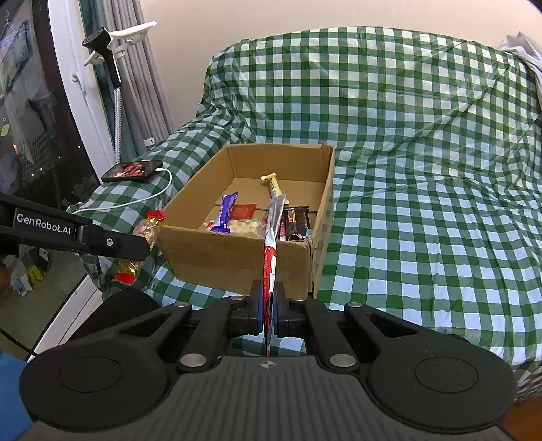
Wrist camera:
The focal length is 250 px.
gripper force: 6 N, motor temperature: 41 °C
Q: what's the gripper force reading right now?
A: 6 N
Q: what is distance between the sofa at <423, 142> and the cream wall at <271, 20>
[metres] No need to be exact.
A: Approx. 0.69 m.
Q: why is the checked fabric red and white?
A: it's not, it's green and white
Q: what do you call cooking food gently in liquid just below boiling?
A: simmering
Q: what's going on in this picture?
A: an open cardboard box holding assorted small items sits on a piece of furniture covered in green and white checked fabric, with black equipment in the foreground.
Q: Which one is closer up, the spot at <300, 311> or the sofa at <423, 142>?
A: The spot at <300, 311>.
